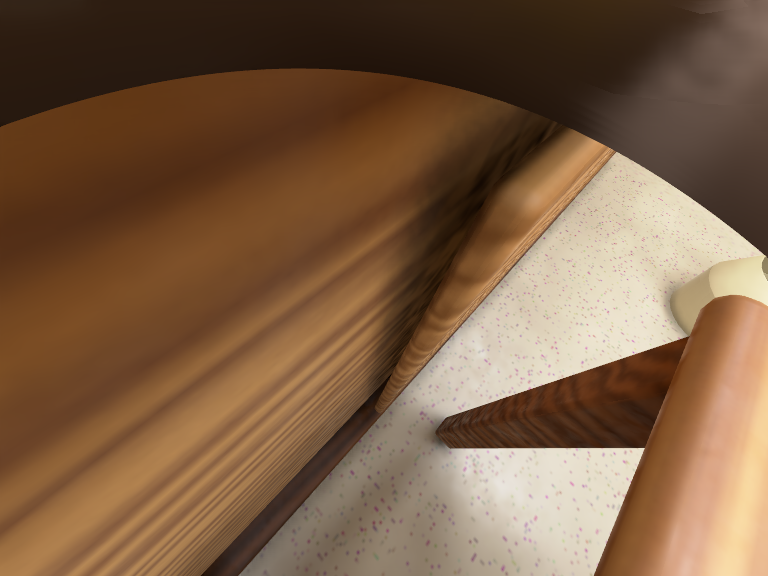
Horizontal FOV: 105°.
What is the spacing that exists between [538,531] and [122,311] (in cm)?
115.6

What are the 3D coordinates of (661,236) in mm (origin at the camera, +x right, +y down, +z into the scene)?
(1392, -258, 1472)

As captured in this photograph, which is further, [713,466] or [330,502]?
[330,502]

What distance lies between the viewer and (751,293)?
3.321 ft

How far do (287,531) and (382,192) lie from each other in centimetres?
99.8

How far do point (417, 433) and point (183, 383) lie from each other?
949mm

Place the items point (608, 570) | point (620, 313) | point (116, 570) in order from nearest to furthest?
point (608, 570) < point (116, 570) < point (620, 313)

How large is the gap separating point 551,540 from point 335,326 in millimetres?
1072

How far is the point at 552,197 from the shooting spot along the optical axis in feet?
0.407

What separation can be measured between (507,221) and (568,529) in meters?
1.137

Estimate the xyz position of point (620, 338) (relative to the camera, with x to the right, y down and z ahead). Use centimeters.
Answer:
(94.4, 20.1, 117.1)

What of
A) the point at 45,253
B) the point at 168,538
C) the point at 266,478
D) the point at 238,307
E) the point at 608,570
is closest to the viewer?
the point at 45,253

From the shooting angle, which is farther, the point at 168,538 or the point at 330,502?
the point at 330,502

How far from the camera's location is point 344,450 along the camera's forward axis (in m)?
0.790

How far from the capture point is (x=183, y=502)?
0.672 feet

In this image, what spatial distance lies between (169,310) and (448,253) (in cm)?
27.4

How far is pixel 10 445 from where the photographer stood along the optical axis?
0.235 feet

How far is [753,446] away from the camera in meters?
0.177

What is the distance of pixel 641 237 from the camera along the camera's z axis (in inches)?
57.30

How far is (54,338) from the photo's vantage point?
62 millimetres

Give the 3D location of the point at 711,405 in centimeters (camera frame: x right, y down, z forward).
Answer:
(21.2, 7.6, 19.0)

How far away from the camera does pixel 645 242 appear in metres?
1.441
